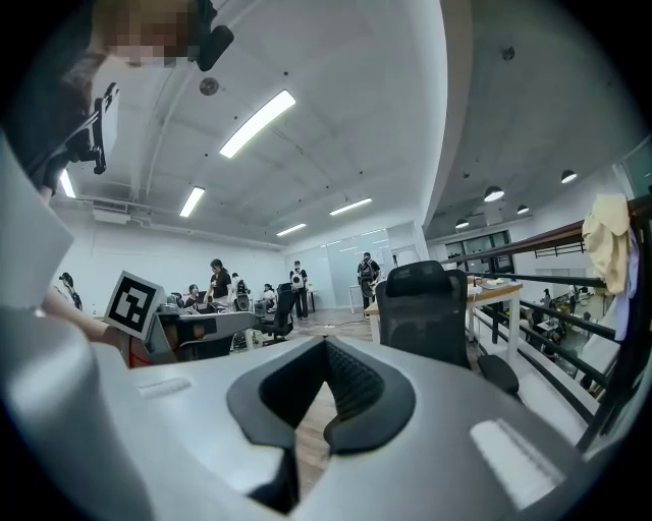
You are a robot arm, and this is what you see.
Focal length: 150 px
- farther from viewpoint the spot at pixel (x=320, y=279) vs the spot at pixel (x=255, y=161): The spot at pixel (x=320, y=279)
- the spot at pixel (x=241, y=194) camera depth: 384 cm
- extra depth of the spot at pixel (x=294, y=231) over the spot at pixel (x=375, y=142): 313 cm
